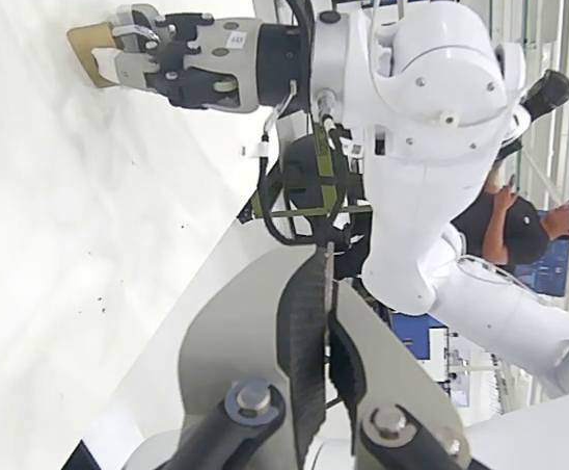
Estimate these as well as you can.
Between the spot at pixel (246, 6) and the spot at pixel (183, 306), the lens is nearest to the spot at pixel (246, 6).
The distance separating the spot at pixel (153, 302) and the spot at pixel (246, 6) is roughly 47.7 cm.
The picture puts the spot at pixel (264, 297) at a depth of 11.1 cm.
